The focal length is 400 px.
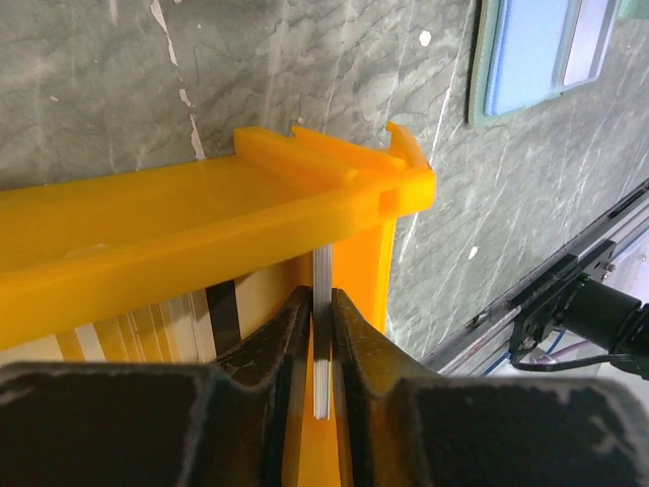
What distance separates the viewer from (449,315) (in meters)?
0.307

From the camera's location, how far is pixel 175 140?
0.134 meters

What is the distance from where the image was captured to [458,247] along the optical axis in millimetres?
275

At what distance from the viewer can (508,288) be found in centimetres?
35.9

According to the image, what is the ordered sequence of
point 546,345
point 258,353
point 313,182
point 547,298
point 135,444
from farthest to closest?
point 546,345 → point 547,298 → point 313,182 → point 258,353 → point 135,444

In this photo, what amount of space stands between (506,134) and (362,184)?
0.197 metres

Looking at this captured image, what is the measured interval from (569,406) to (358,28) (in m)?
0.163

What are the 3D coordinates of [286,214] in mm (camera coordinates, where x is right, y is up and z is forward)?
(-8, 7, 87)

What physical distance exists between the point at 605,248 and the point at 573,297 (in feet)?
0.314

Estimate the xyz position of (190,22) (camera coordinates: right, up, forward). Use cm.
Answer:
(-4.2, 7.0, 12.3)

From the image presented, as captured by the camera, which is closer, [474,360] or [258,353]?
[258,353]

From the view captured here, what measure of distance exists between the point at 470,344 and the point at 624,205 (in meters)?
0.310

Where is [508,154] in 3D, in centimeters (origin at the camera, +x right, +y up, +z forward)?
(12.5, 6.2, 26.7)

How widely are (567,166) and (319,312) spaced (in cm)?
30.4

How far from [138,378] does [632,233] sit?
668mm

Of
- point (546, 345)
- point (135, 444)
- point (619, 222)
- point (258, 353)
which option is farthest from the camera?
point (619, 222)

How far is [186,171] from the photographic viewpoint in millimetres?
130

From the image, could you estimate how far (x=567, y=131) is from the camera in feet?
1.004

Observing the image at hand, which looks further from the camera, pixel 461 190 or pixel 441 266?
pixel 441 266

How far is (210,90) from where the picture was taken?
0.442 ft

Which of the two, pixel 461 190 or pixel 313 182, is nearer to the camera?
pixel 313 182

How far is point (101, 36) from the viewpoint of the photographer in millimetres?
111

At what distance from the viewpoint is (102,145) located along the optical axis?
122 millimetres
